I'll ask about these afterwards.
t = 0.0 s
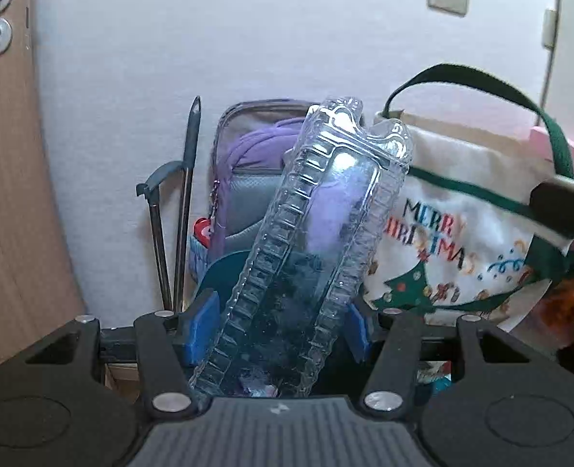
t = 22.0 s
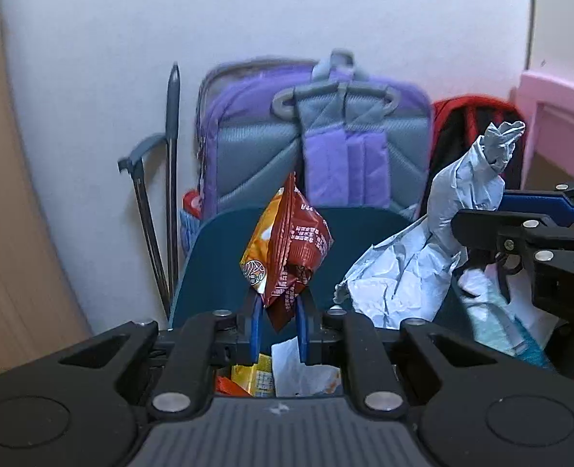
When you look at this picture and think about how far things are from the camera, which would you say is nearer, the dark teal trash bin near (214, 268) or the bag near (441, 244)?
The bag.

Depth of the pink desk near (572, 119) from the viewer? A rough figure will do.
20 inches.

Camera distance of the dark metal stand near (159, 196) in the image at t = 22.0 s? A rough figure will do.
24 inches.

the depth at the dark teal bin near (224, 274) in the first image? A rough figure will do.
16 inches.

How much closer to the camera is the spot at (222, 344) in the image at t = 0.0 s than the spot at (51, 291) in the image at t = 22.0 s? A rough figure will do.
18 inches.

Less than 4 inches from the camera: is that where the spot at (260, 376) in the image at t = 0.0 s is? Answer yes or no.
No.

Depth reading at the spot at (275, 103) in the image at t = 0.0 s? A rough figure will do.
22 inches.

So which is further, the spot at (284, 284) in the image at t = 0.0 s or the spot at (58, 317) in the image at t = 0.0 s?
The spot at (58, 317) in the image at t = 0.0 s.

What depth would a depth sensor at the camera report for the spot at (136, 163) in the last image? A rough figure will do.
20 inches.

